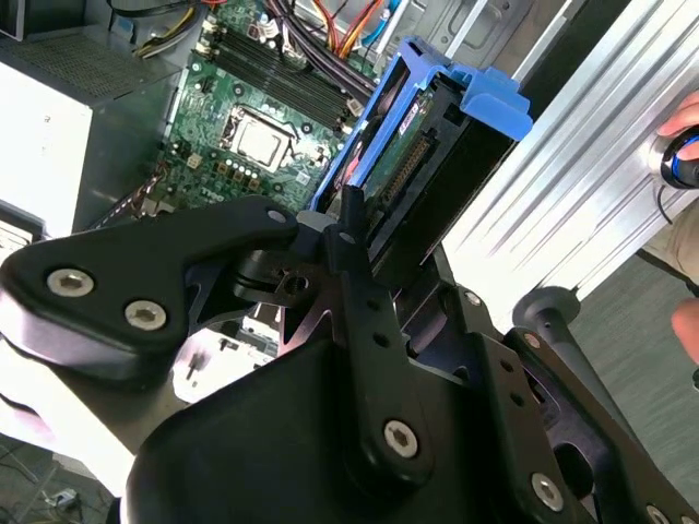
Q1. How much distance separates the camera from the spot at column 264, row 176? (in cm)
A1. 46.7 cm

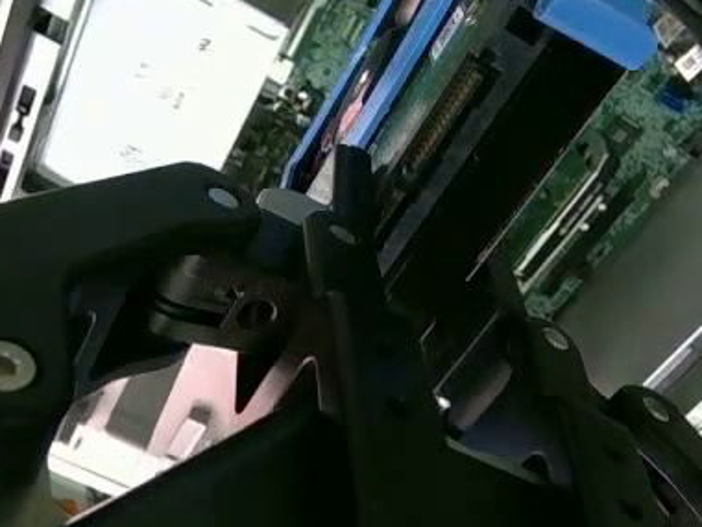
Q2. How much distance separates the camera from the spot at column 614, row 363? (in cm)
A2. 42.8 cm

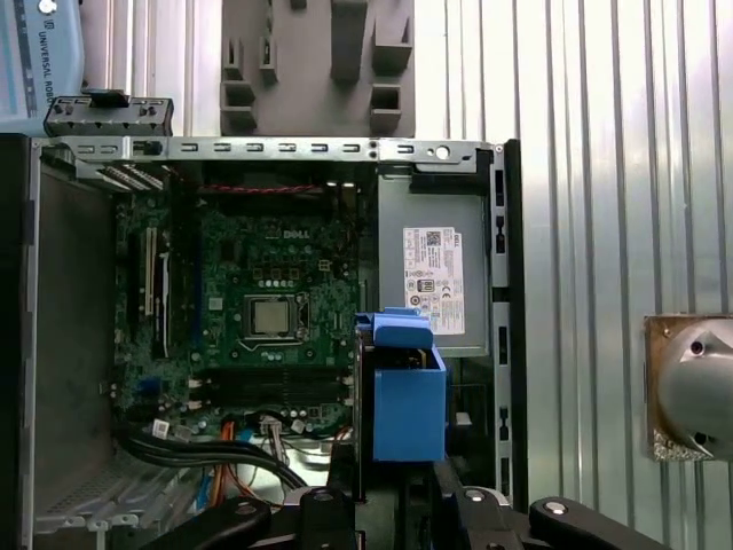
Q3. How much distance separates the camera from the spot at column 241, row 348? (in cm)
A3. 45.4 cm

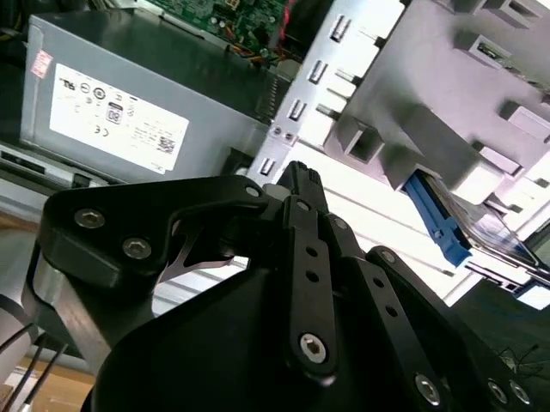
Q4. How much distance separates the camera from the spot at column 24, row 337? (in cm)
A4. 39.4 cm

